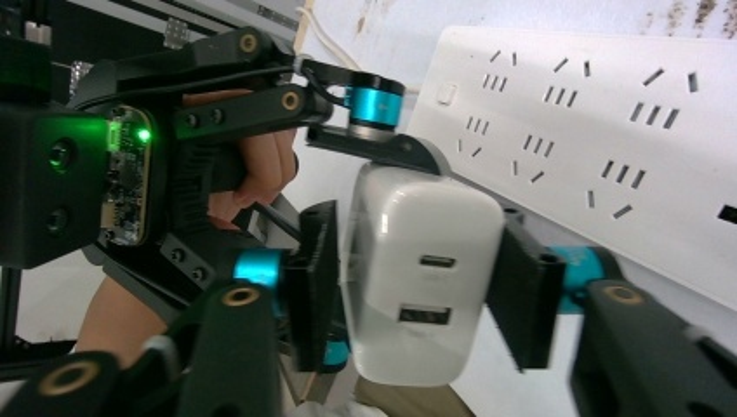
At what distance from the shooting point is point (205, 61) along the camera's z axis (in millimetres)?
117

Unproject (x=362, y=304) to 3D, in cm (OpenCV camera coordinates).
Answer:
(-0.1, 2.3, 8.8)

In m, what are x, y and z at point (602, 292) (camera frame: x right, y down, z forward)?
(0.042, 0.015, 0.068)

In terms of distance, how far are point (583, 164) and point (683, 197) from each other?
1.57 inches

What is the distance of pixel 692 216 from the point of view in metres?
0.136

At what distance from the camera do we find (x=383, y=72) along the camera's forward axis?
35.2 centimetres

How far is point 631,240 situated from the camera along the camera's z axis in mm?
151

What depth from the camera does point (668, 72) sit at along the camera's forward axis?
0.148 metres

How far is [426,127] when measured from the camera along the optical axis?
254 millimetres

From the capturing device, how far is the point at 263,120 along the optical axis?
115 millimetres

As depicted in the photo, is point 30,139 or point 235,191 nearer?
point 30,139

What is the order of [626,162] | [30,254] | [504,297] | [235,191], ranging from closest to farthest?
[504,297], [30,254], [626,162], [235,191]

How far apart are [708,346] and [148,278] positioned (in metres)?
0.147

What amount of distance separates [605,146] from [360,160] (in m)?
0.229

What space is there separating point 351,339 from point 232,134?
0.247 feet

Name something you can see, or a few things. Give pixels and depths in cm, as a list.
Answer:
- white power strip (598,122): 16.6 cm

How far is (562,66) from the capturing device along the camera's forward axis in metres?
0.183

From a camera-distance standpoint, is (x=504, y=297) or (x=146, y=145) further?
(x=146, y=145)
